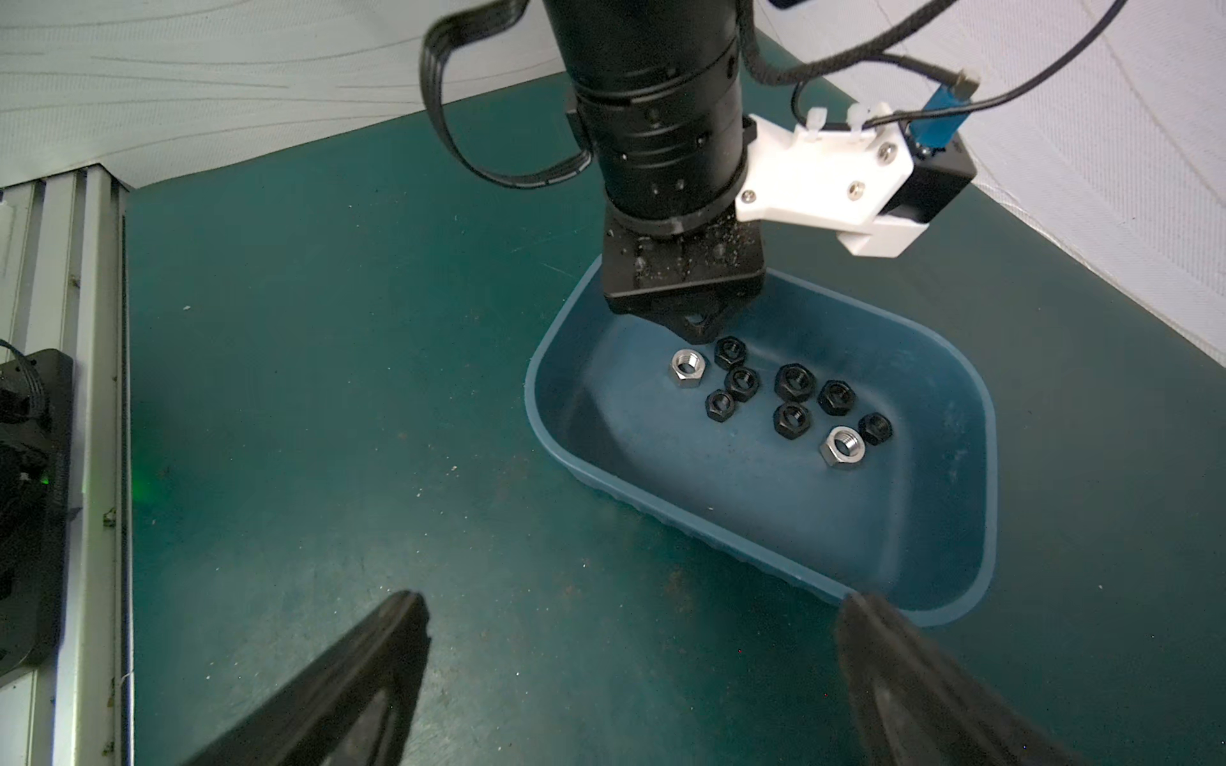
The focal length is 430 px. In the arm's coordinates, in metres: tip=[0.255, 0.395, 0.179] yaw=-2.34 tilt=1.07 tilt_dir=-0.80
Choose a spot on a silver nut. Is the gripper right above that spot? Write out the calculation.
Silver nut: pixel (840, 450)
Going straight down, the gripper lands at: (606, 662)
Gap right in the picture ≈ 0.158 m
Gap up in the picture ≈ 0.117 m
Picture right, in the arm's axes = (cos(yaw), sin(yaw)) = (cos(-2.34), sin(-2.34)) = (-0.696, -0.718)
Picture up, in the arm's axes = (-sin(yaw), cos(yaw)) = (0.718, -0.696)
Move = gap right × picture right + gap up × picture up = 0.158 × (-0.696, -0.718) + 0.117 × (0.718, -0.696) = (-0.026, -0.195) m
Target = tip + move = (0.255, 0.395) + (-0.026, -0.195) = (0.229, 0.200) m
Length of the move = √((-0.026)² + (-0.195)²) = 0.197 m
Lined up (within 0.02 m)? 0.197 ≥ 0.02, so no
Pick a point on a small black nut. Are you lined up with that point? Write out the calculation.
Small black nut: pixel (794, 378)
Going straight down, the gripper lands at: (606, 662)
Gap right in the picture ≈ 0.134 m
Gap up in the picture ≈ 0.168 m
Picture right, in the arm's axes = (cos(yaw), sin(yaw)) = (cos(-2.34), sin(-2.34)) = (-0.696, -0.718)
Picture up, in the arm's axes = (-sin(yaw), cos(yaw)) = (0.718, -0.696)
Move = gap right × picture right + gap up × picture up = 0.134 × (-0.696, -0.718) + 0.168 × (0.718, -0.696) = (0.027, -0.213) m
Target = tip + move = (0.255, 0.395) + (0.027, -0.213) = (0.282, 0.182) m
Length of the move = √(0.027² + (-0.213)²) = 0.215 m
Lined up (within 0.02 m)? 0.215 ≥ 0.02, so no
